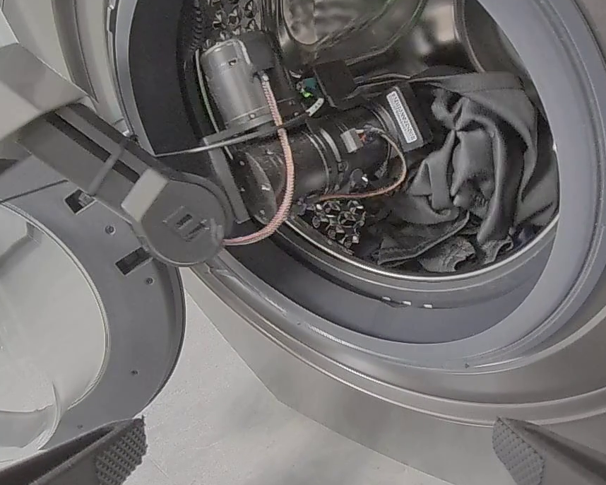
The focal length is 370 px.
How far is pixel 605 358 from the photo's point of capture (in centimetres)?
15.2

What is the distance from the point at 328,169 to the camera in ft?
0.735

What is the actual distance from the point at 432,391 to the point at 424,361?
0.042 metres

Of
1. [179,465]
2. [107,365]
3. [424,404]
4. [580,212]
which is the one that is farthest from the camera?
[179,465]

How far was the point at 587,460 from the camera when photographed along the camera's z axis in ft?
0.193

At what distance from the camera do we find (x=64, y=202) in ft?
0.980

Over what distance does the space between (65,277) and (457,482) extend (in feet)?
1.726

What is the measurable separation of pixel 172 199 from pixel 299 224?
0.667 feet

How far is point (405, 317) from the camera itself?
0.303 meters

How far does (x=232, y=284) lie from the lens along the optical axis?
0.369 metres

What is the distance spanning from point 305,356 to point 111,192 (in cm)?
26.8

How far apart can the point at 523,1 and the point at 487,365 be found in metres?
0.213

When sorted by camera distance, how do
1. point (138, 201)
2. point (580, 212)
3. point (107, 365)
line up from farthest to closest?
point (107, 365)
point (138, 201)
point (580, 212)

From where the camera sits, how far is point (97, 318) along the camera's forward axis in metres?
0.347

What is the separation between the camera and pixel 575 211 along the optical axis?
0.388 feet

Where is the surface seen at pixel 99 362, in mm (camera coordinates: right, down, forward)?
(-223, 132, 364)

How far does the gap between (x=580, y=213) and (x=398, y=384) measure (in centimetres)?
23.4

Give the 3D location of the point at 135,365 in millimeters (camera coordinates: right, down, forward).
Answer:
(-190, 139, 384)

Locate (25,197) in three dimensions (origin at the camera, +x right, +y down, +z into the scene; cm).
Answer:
(-25.2, -4.0, 28.4)

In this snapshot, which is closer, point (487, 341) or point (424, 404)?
point (487, 341)

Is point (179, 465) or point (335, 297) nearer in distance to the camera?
point (335, 297)

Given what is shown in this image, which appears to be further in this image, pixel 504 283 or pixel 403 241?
pixel 403 241

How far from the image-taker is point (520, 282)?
0.740 feet
